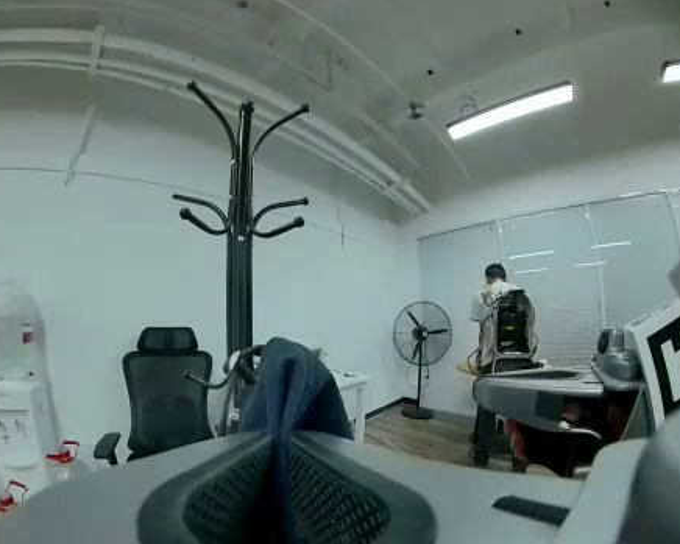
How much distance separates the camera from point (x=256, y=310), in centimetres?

It's roughly 185 cm from the lens.

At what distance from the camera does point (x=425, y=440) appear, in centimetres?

220 cm.

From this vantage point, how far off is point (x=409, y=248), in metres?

Around 3.88 m.

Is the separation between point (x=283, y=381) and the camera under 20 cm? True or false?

true

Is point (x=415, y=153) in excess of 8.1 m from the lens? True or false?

false

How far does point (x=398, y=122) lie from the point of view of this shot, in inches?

Approximately 123 in.

